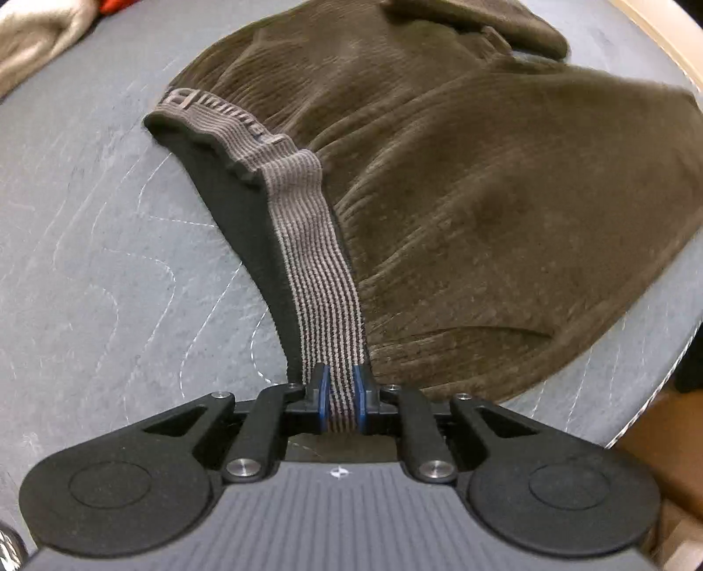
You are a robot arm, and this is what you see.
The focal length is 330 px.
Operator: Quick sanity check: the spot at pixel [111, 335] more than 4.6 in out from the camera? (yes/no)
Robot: Yes.
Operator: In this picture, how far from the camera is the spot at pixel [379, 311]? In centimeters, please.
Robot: 17.4 cm.
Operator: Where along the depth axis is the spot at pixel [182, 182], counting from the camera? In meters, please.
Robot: 0.217 m.
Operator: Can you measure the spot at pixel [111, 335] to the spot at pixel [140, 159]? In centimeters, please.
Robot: 15.1 cm.
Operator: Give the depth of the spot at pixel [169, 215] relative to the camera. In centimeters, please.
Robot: 20.9 cm.
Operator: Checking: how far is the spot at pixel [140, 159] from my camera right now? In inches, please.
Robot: 8.9 in.
